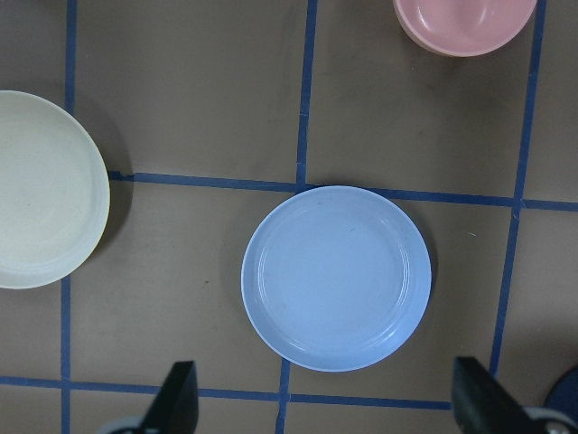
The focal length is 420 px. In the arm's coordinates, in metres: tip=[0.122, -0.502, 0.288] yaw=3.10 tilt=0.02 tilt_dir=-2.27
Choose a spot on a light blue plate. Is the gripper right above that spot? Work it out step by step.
Light blue plate: at (336, 275)
Going straight down, the gripper lands at: (299, 249)
Offset right in the image ≈ 0.040 m
Offset up in the image ≈ -0.030 m
Image right, in the arm's axes = (cos(yaw), sin(yaw)) = (cos(3.10), sin(3.10)) = (-0.999, 0.042)
Image up, in the arm's axes = (-sin(yaw), cos(yaw)) = (-0.042, -0.999)
Move = offset right × image right + offset up × image up = 0.040 × (-0.999, 0.042) + (-0.030) × (-0.042, -0.999) = (-0.039, 0.032) m
New position = tip + move = (0.122, -0.502) + (-0.039, 0.032) = (0.083, -0.470) m
Distance to move = √((-0.039)² + 0.032²) = 0.050 m
Lined up (within 0.02 m)? 0.050 ≥ 0.02, so no
